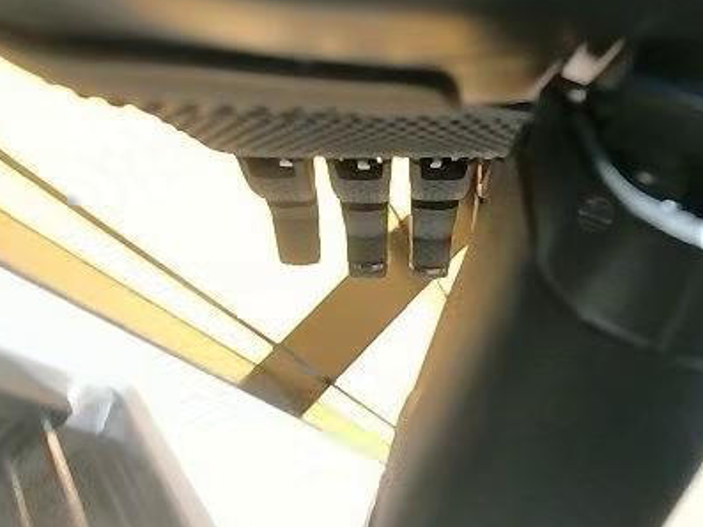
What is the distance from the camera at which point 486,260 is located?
0.061 m

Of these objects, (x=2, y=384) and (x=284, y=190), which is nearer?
(x=284, y=190)

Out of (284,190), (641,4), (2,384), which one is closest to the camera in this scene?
(641,4)

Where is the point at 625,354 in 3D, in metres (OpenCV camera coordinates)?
(0.029, 0.010, 0.053)

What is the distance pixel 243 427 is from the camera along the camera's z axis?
1.950ft

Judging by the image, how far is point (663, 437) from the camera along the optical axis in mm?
55

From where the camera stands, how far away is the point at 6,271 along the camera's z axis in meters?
0.462

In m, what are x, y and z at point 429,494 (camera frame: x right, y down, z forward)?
(0.010, 0.031, 0.069)

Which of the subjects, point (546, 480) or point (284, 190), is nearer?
point (546, 480)

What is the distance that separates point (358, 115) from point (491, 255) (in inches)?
0.96

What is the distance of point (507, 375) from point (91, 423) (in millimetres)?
458

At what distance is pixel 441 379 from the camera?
0.066m

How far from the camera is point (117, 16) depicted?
5.4cm

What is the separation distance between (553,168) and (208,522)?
1.306ft

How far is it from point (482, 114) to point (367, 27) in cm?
1.8

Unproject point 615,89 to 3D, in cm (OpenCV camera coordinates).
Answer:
(2.6, -1.8, 5.3)

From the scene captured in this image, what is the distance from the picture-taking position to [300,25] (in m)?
0.053

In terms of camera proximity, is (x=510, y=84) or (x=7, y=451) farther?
(x=7, y=451)

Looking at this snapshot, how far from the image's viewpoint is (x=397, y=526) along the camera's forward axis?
7.4cm

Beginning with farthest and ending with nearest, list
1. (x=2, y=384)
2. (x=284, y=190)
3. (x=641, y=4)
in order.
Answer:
(x=2, y=384)
(x=284, y=190)
(x=641, y=4)

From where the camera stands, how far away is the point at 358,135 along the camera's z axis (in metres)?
0.077

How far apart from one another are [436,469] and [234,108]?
51 millimetres

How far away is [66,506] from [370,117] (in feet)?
1.333
